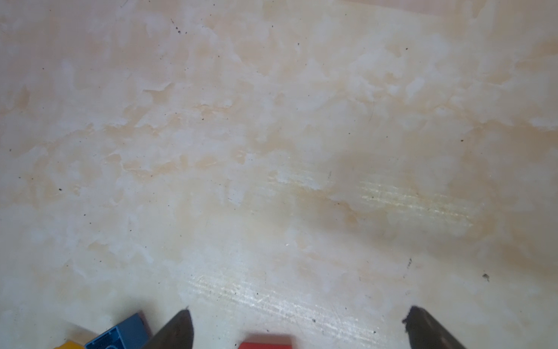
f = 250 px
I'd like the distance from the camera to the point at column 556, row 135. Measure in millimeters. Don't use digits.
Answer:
one hundred forty-one millimetres
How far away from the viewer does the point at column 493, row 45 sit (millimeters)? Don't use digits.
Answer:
one hundred fifty-two millimetres
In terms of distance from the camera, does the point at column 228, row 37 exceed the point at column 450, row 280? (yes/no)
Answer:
yes
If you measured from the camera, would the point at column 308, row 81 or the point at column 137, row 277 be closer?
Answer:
the point at column 308, row 81
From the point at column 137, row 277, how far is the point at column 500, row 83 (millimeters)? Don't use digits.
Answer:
two hundred ninety-two millimetres
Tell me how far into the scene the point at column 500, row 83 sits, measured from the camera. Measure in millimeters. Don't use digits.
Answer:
one hundred fifty millimetres
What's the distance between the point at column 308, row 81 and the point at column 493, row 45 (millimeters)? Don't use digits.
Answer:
one hundred twenty millimetres
